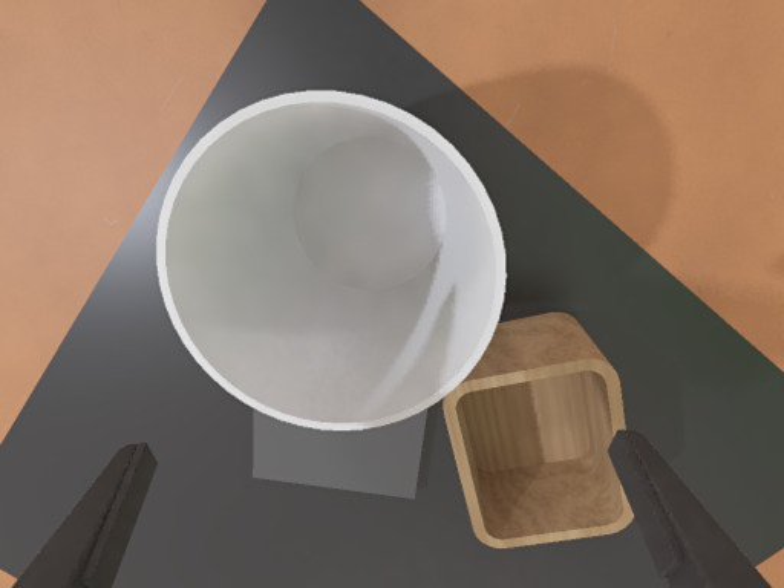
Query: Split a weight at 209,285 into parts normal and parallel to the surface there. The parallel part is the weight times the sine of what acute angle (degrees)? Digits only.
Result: 89
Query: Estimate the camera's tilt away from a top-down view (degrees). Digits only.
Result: 19
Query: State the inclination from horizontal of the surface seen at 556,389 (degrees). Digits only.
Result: 0
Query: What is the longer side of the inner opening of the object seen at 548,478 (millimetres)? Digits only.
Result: 70
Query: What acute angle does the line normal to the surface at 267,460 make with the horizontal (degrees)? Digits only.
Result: 90
